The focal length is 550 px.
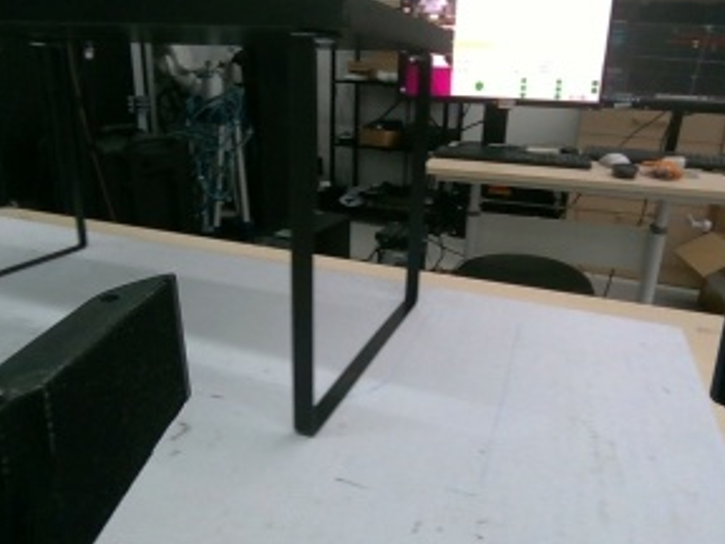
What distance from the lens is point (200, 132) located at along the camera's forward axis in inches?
93.13

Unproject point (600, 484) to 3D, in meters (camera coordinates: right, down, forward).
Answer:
(0.117, 0.104, 0.262)

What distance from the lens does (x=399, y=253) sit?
1.752 metres

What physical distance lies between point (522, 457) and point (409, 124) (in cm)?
312.6

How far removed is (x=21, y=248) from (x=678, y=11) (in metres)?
1.614

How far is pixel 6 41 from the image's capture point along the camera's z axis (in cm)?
190.6

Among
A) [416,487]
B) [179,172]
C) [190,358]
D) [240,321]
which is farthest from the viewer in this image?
[179,172]

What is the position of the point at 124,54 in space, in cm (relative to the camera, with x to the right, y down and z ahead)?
(-100.3, -92.5, 235.6)

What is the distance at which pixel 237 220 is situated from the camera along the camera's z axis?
2643 millimetres

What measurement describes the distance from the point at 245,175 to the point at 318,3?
95.69 inches

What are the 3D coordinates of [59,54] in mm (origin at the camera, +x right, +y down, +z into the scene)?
(-719, -519, 1331)

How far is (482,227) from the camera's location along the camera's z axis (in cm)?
173.9

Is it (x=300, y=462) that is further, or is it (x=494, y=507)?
(x=300, y=462)

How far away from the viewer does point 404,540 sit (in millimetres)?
231

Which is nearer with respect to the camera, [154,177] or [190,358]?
[190,358]

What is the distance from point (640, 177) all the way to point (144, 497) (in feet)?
4.520

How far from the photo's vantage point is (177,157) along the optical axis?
2.187 meters

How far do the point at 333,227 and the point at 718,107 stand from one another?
4.072 feet

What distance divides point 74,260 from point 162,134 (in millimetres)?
1723

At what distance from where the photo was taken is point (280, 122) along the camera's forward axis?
2.504 meters

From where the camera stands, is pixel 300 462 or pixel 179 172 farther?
pixel 179 172

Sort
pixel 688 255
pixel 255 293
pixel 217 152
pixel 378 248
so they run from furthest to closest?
pixel 217 152 > pixel 688 255 > pixel 378 248 > pixel 255 293

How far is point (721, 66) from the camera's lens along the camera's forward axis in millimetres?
1416
